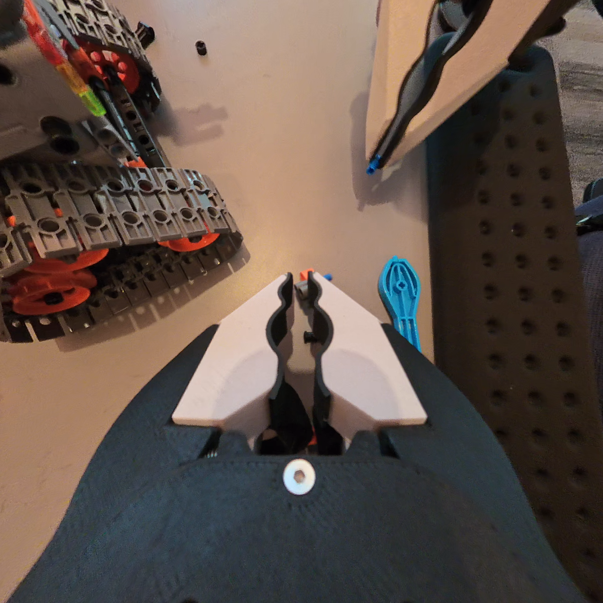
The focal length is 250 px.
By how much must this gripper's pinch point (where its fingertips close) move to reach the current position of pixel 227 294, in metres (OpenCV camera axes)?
(-0.049, 0.011, 0.015)

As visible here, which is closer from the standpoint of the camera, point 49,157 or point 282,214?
point 49,157

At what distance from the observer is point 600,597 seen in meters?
0.14

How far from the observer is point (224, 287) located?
16.8 centimetres

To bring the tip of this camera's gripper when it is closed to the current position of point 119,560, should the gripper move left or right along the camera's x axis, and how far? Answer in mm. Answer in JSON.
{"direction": "left", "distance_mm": 29}

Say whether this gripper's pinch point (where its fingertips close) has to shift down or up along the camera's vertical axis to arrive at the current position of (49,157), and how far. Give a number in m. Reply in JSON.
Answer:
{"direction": "up", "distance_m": 0.039}

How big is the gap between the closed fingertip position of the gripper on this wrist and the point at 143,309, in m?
0.10

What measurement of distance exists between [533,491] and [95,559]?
208mm

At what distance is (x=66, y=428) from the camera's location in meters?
0.15

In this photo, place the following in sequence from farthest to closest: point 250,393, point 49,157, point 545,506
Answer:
point 545,506, point 49,157, point 250,393

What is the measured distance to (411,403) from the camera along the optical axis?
67mm

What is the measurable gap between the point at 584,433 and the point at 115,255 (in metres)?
0.31

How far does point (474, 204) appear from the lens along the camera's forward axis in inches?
6.59

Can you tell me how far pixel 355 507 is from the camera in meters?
0.04

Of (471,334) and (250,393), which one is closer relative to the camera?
(250,393)

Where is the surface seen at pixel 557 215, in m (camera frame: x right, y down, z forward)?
(0.174, -0.058, 0.172)

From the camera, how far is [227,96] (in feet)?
0.61

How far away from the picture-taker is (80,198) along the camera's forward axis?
3.86 inches

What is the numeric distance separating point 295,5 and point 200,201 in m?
0.20

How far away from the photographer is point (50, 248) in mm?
88

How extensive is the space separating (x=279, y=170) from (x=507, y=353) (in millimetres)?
191

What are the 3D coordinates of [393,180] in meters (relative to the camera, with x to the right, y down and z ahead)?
(0.068, -0.090, 0.188)

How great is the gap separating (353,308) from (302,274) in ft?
0.24

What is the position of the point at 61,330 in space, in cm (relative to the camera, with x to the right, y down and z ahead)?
(-14.0, 1.7, 14.7)

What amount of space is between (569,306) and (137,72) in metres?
0.31

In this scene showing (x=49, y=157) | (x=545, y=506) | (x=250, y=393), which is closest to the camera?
(x=250, y=393)
